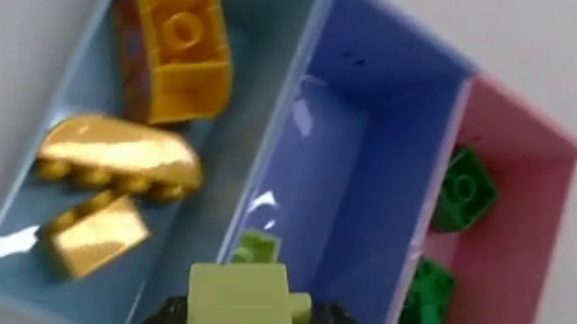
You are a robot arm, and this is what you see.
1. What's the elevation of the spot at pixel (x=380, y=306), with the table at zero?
Approximately 2.5 inches
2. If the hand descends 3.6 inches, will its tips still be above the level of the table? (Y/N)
Y
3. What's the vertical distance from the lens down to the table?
Approximately 12.1 inches
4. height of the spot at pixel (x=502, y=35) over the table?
Approximately 0.0 inches
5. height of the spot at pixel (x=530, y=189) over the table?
Approximately 1.9 inches
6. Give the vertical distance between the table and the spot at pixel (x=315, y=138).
Approximately 0.0 inches
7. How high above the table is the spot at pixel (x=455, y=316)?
Approximately 0.8 inches
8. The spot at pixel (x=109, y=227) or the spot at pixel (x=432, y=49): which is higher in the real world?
The spot at pixel (x=432, y=49)
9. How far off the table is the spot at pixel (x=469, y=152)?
Approximately 1.1 inches
